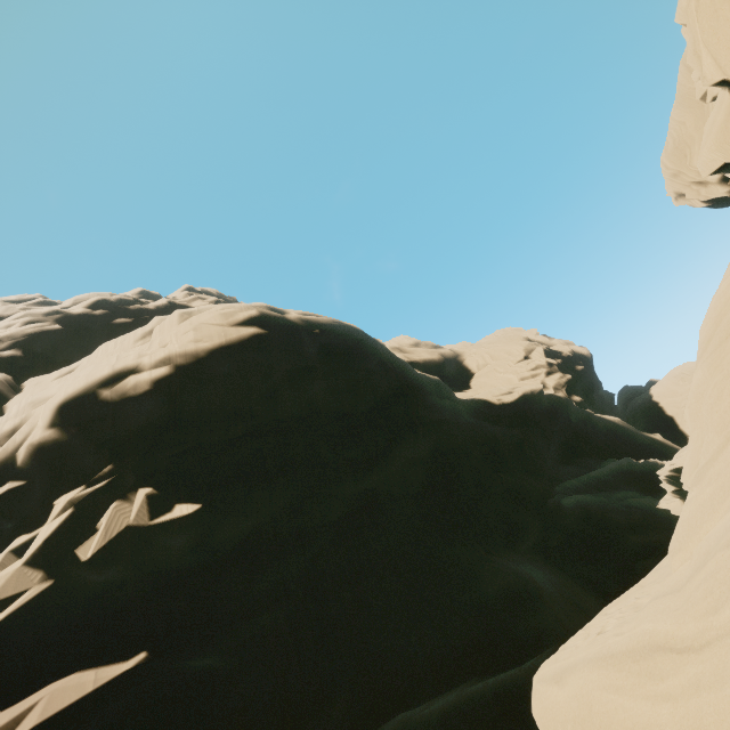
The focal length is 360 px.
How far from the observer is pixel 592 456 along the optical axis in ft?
138

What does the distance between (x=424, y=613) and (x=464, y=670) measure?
2.99 meters

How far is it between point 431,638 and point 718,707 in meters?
18.3

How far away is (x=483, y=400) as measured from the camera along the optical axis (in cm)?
4350

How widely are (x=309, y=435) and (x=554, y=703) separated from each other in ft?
72.9

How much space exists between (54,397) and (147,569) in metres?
11.7

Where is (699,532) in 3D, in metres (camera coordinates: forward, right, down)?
(6.67, 6.12, 3.05)

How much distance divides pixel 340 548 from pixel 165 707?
10.1 m

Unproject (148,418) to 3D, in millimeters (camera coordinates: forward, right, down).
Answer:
(22703, -13445, 3299)

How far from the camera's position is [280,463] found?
2353 cm

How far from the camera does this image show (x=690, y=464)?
355 inches

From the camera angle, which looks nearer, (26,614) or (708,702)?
(708,702)

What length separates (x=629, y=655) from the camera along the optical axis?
5.36 metres

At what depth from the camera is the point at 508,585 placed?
70.7ft

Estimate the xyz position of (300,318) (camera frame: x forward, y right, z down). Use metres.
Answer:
(34.00, -6.00, -4.30)

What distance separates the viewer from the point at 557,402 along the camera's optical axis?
147ft

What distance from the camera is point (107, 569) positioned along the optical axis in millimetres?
18031

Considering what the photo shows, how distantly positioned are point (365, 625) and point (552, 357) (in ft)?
183

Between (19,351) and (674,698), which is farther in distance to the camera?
(19,351)

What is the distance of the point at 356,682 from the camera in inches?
662

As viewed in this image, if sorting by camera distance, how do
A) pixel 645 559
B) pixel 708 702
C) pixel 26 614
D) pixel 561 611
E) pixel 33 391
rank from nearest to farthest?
pixel 708 702
pixel 26 614
pixel 561 611
pixel 645 559
pixel 33 391

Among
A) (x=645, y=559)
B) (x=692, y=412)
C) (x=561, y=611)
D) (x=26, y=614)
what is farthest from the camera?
(x=645, y=559)

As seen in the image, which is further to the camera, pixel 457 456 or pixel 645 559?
pixel 457 456
